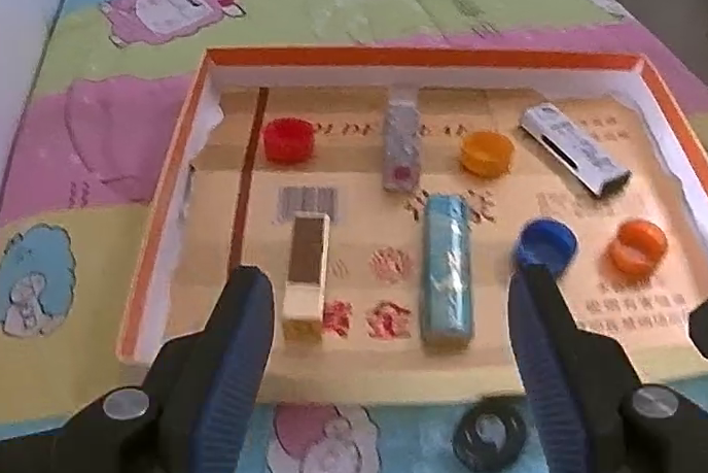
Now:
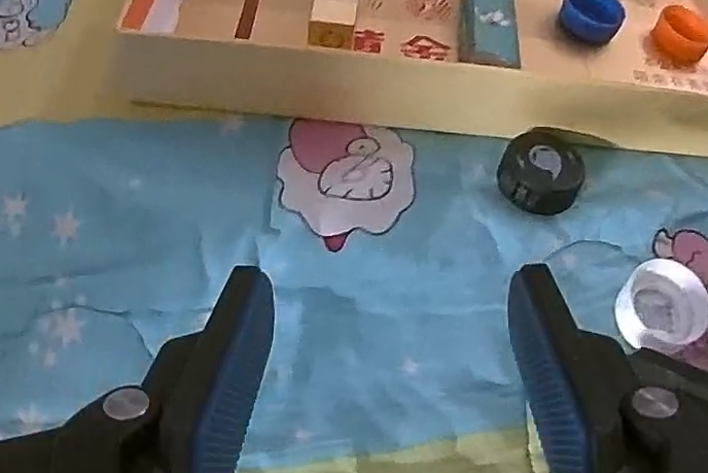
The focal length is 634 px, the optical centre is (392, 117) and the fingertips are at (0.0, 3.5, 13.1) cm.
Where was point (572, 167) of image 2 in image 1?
[515, 433]
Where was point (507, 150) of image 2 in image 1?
[460, 421]
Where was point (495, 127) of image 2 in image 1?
[451, 395]
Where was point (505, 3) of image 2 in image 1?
[461, 263]
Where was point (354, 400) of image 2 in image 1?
out of view
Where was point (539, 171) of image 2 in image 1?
[484, 444]
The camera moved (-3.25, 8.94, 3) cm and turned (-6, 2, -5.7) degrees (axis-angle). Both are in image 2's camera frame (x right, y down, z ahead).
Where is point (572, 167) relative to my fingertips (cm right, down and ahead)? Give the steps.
In image 1: (515, 433)
Lens distortion: too large to triangulate
Depth: about 21.3 cm
Right of the camera: about 6.2 cm
Down from the camera: about 1.7 cm
From the fingertips = (right, down, depth) - fingertips = (6.2, 1.7, 21.3) - (0.0, 3.5, 13.1) = (6.2, -1.8, 8.2) cm
Would the fingertips close on that exact spot? no
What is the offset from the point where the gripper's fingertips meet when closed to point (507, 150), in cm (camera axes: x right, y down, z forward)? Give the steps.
In image 1: (460, 421)
Lens distortion: too large to triangulate
Depth: about 21.6 cm
Right of the camera = (x - centre x) * depth / focal length = (507 - 392) * 21.6 / 634 = 3.9 cm
Down from the camera = (y - centre y) * depth / focal length = (150 - 117) * 21.6 / 634 = 1.1 cm
From the fingertips = (right, down, depth) - fingertips = (3.9, 1.1, 21.6) - (0.0, 3.5, 13.1) = (3.9, -2.4, 8.5) cm
Would the fingertips close on that exact spot? no
